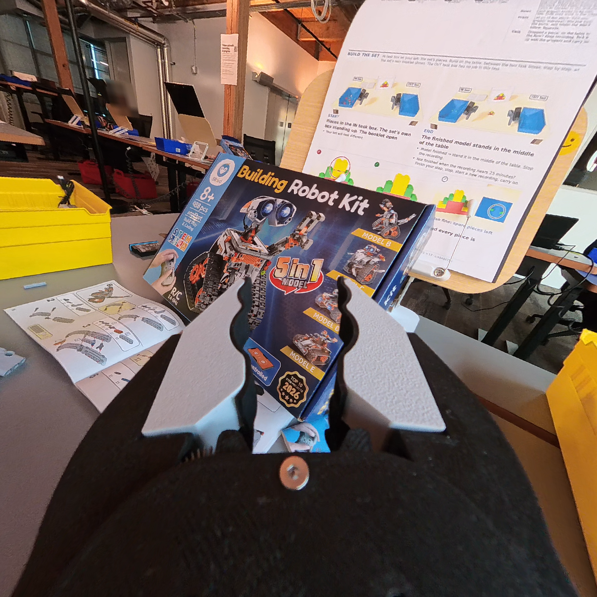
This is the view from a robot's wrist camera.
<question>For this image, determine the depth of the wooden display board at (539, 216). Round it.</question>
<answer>I'd estimate 0.28 m.</answer>
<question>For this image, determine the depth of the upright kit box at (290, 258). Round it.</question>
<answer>I'd estimate 0.27 m.</answer>
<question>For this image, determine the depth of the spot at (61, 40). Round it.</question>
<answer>I'd estimate 4.47 m.</answer>
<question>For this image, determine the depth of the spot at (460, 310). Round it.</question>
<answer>I'd estimate 2.23 m.</answer>
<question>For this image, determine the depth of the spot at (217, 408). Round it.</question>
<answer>I'd estimate 0.07 m.</answer>
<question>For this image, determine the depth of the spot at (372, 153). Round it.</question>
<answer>I'd estimate 0.34 m.</answer>
